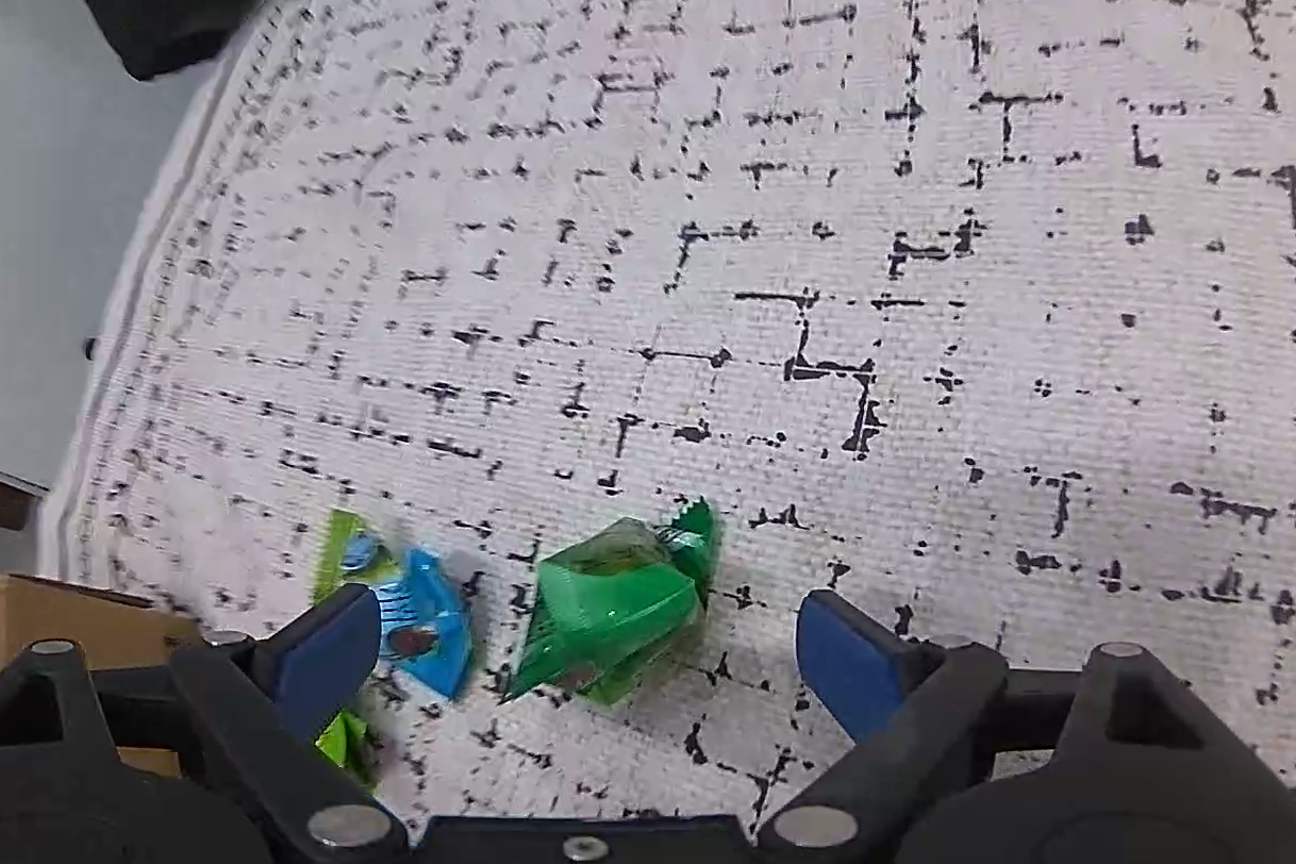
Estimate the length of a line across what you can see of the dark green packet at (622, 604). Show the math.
Real size ~ 3.3 cm
Edges: (537, 582), (696, 624)
Size in the image = sqrt((696 - 537)**2 + (624 - 582)**2) = 164 px
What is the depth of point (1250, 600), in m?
0.114
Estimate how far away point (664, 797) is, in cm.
17.4
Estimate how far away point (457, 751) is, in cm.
21.3
